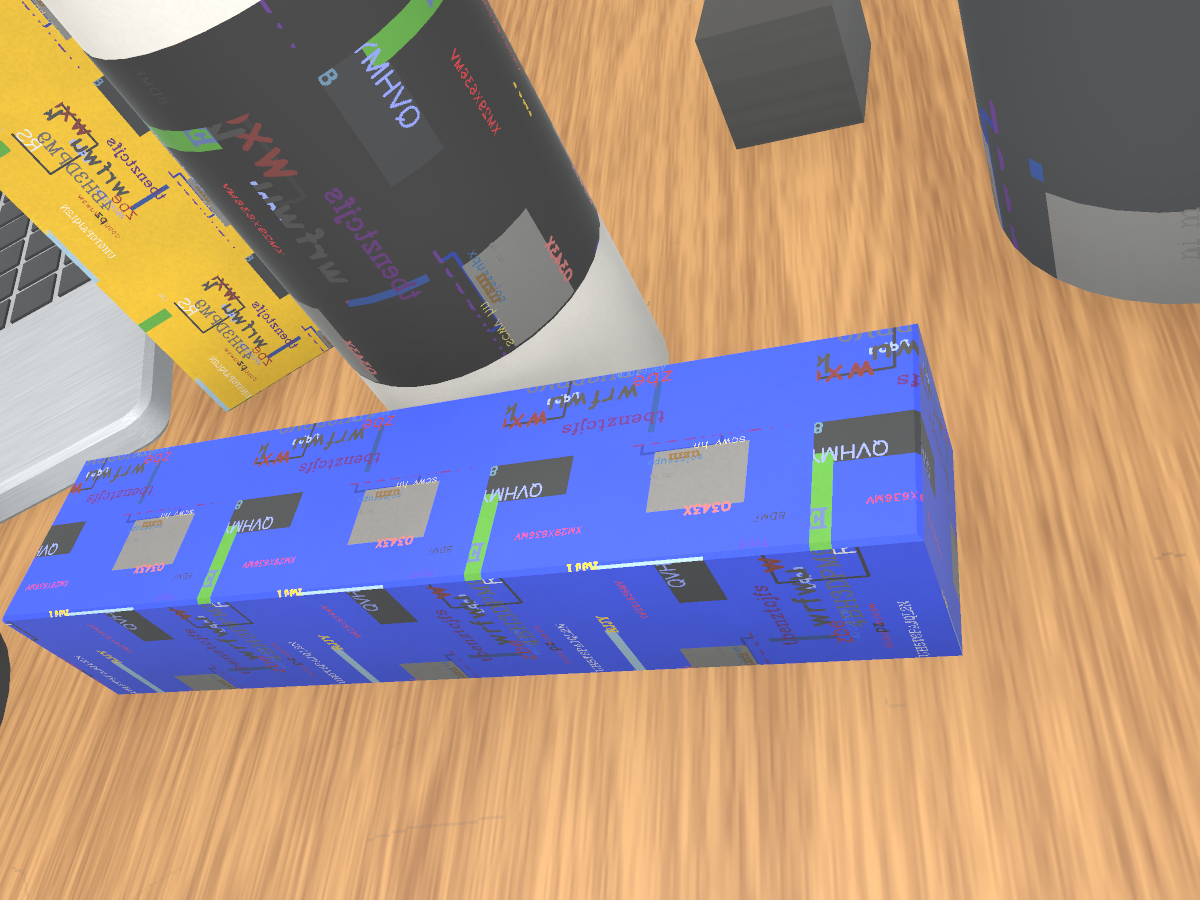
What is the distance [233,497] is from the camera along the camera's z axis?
0.218m

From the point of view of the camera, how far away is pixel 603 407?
19.1 cm

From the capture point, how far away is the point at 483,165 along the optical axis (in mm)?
183

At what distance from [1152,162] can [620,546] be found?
0.103 metres

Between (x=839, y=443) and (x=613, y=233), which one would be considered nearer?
(x=839, y=443)

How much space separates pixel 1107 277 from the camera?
0.196 m

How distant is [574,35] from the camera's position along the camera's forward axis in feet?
1.163

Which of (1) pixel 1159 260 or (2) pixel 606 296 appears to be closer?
(1) pixel 1159 260

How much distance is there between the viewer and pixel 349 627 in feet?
0.661

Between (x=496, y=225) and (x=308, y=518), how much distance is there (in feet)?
0.214

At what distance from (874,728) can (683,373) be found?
0.066 metres

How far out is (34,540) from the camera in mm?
302

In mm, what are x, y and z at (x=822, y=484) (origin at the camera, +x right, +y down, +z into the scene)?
(33, 5, 163)

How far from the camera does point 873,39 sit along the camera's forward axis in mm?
288

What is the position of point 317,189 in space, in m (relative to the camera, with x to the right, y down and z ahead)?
(-0.045, -0.041, 0.173)

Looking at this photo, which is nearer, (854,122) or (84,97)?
(84,97)

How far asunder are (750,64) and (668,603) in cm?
14.7

